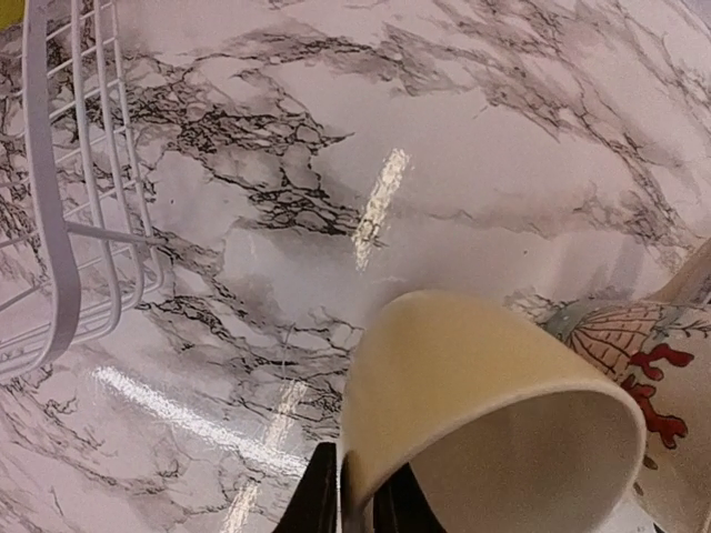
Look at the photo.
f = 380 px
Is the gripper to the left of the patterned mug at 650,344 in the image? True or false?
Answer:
True.
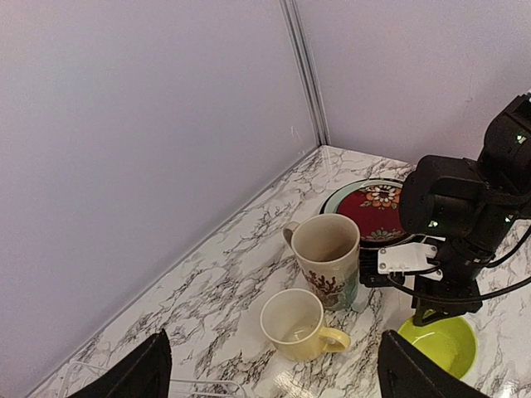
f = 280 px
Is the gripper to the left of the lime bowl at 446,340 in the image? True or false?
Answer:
True.
